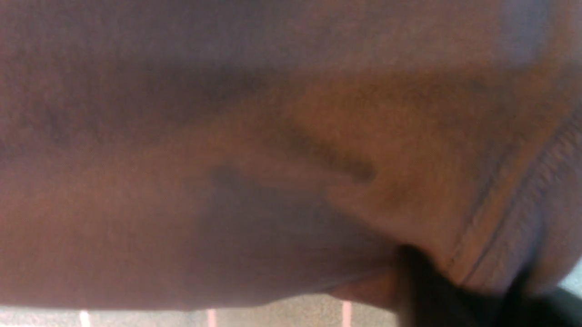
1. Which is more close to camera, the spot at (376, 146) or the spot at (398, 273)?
The spot at (398, 273) is closer to the camera.
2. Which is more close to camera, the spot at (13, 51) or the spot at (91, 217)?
The spot at (13, 51) is closer to the camera.
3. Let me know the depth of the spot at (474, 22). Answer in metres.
The camera is 0.120 m from the spot at (474, 22).
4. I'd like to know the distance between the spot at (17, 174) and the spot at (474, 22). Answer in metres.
Around 0.153 m, point to point.
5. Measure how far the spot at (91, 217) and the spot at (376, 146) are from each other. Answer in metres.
Roughly 0.102 m.
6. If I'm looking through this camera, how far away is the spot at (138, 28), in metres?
0.123 m, roughly.
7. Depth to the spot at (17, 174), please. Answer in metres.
It's roughly 0.140 m from the lens.
